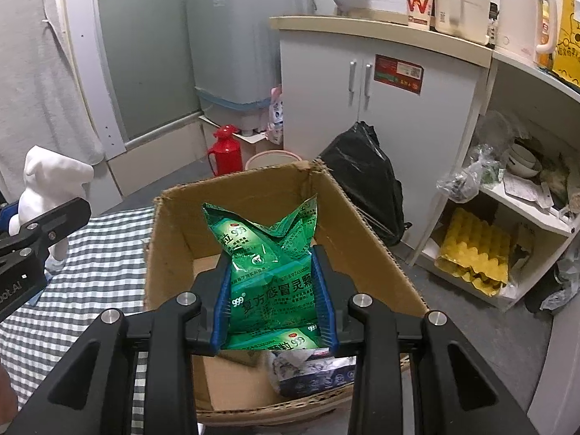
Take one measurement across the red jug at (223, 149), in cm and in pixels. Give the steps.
Physical size ≈ 14.0 cm
Endpoints: (207, 152), (240, 148)
Apparent size = √((240 − 207)² + (152 − 148)²) = 33 px
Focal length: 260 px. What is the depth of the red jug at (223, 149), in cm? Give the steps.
Distance from the camera = focal length × physical size / apparent size = 260 × 14.0 / 33 = 110.3 cm
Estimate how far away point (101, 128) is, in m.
1.044
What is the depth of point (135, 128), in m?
1.197
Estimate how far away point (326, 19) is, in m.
0.654
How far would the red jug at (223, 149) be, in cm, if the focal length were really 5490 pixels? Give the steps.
Distance from the camera = focal length × physical size / apparent size = 5490 × 14.0 / 33 = 2329.1 cm
